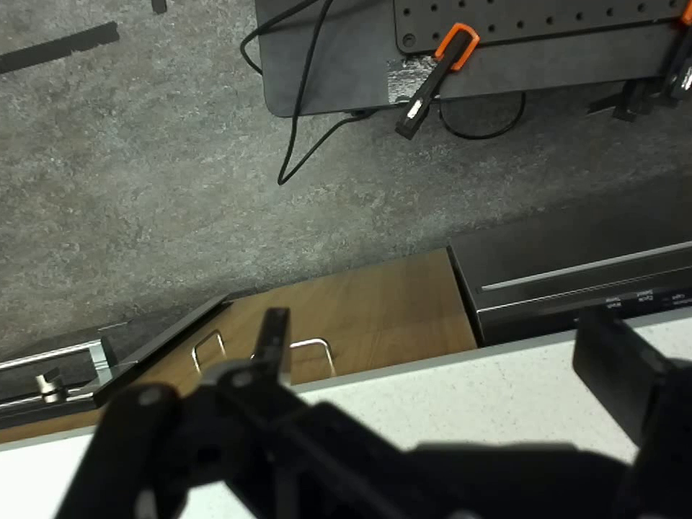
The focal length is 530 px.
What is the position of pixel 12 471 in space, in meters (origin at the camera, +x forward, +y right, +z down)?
(0.629, -0.406, 0.258)

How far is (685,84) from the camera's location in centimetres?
45.4

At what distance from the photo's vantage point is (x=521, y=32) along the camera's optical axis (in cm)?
47.9

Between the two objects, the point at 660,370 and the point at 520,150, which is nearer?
the point at 660,370

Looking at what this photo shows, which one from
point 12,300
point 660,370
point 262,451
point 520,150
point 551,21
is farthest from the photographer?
point 12,300

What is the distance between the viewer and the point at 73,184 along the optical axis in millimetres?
1498

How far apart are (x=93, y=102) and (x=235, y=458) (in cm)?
156.1

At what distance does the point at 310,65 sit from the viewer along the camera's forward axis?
52.9 centimetres

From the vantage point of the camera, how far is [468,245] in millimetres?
1068

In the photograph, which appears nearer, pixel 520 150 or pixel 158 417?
pixel 158 417

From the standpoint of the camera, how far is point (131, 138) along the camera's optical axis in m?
1.44

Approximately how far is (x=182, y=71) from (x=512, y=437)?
1.24 meters

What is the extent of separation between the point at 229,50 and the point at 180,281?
646 millimetres

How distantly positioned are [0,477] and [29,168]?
114.1 centimetres

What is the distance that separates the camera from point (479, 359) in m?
0.54

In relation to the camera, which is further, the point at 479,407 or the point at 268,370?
the point at 479,407

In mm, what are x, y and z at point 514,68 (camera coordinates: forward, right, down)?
(493, 154, -176)

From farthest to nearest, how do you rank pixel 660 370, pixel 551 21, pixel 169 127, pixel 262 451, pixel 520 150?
1. pixel 169 127
2. pixel 520 150
3. pixel 551 21
4. pixel 660 370
5. pixel 262 451

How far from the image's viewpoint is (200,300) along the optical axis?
1.51m

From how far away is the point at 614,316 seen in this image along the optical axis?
0.484ft

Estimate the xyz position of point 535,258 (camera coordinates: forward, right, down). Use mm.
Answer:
(807, 284, -2)

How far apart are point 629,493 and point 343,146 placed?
132.7 cm

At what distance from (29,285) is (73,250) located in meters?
0.20
